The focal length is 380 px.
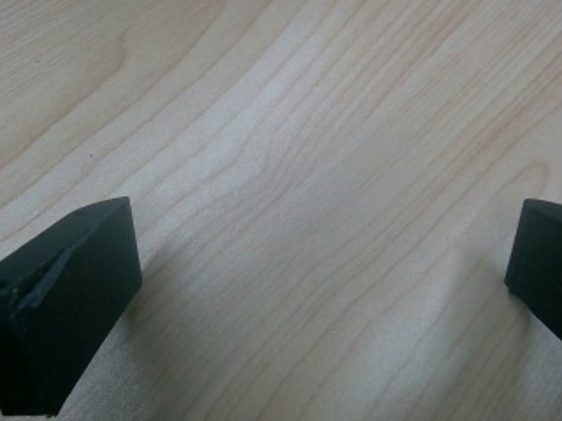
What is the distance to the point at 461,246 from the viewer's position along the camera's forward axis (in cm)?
13.3

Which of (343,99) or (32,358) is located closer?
(32,358)

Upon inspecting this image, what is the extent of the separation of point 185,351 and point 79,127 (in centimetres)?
9.5

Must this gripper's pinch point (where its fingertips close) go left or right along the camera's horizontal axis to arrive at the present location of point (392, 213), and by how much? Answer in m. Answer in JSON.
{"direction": "right", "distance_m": 0.028}

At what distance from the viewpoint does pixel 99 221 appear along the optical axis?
0.079 metres

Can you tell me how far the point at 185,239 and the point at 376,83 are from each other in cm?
9.9

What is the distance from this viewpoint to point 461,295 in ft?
0.419

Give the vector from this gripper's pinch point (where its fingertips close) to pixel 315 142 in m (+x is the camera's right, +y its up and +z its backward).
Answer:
(0.000, 0.028, -0.036)

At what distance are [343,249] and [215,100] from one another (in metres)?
0.078

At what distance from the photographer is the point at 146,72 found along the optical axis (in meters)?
0.157

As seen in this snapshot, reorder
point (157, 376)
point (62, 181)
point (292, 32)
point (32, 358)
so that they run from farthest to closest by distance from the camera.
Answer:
1. point (292, 32)
2. point (62, 181)
3. point (157, 376)
4. point (32, 358)

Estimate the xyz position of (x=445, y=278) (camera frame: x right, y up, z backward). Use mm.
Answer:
(57, -23, -130)

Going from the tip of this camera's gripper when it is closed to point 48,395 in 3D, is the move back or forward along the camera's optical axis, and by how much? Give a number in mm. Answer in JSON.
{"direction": "back", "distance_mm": 45}

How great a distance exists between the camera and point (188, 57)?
160 mm

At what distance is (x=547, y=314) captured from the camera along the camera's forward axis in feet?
0.281

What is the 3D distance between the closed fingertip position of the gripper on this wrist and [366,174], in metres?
0.040

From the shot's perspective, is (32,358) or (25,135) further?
(25,135)

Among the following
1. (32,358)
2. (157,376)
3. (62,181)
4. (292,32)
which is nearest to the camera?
(32,358)

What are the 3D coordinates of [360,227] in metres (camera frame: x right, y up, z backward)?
(0.029, -0.006, -0.136)

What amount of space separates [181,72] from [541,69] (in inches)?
6.02

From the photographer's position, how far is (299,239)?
5.30 inches

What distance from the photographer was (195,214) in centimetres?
13.8

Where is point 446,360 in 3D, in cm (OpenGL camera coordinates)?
(5.4, -4.8, -12.1)

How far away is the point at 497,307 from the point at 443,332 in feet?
0.069

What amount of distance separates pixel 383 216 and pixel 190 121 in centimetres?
8.2

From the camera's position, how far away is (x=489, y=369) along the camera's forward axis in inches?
4.71

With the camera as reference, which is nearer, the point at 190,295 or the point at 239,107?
the point at 190,295
